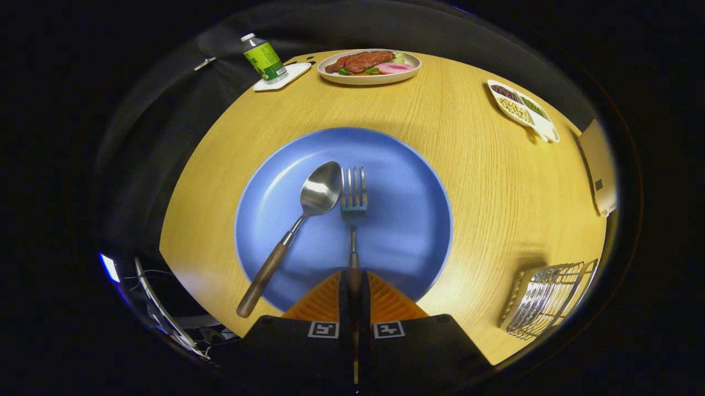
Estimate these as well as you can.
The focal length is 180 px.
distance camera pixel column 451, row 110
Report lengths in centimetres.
19.6 cm

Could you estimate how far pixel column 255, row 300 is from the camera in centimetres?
12.0 cm

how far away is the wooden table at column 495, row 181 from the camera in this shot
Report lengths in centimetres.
15.2 cm

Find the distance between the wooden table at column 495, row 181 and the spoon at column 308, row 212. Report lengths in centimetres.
19.9 cm

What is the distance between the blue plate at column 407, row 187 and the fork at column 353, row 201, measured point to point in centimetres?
5.1 cm

